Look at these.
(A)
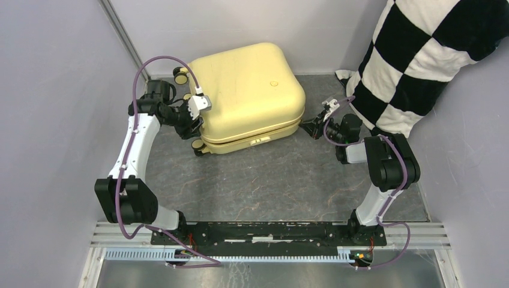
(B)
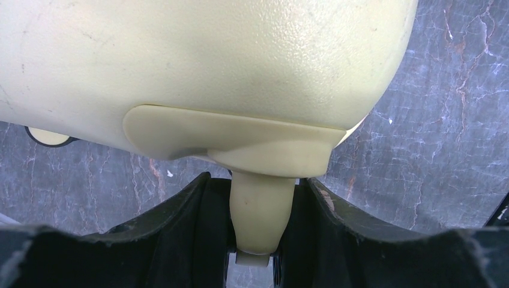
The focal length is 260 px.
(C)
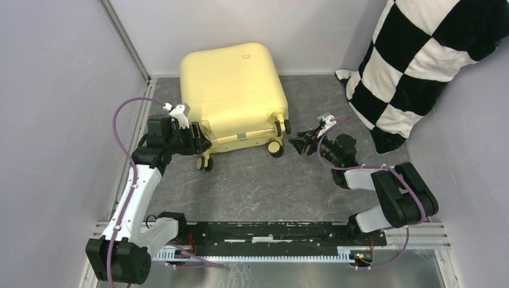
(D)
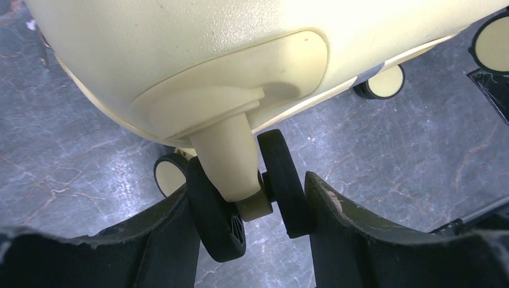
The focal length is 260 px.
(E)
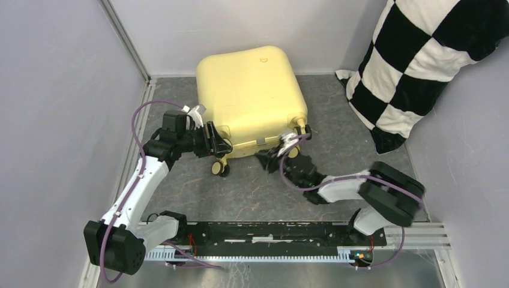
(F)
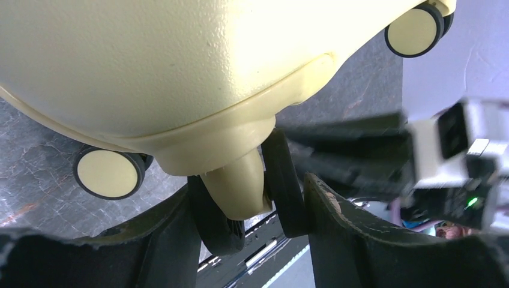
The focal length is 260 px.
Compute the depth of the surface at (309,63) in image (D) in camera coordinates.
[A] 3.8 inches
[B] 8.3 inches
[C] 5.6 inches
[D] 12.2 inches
A
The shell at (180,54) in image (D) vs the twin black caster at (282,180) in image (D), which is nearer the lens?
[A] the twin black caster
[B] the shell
B
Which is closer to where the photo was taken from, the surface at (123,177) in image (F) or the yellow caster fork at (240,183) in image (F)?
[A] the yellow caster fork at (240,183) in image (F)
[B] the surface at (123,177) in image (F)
A
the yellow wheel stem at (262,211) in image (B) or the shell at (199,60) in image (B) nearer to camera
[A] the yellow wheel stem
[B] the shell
B
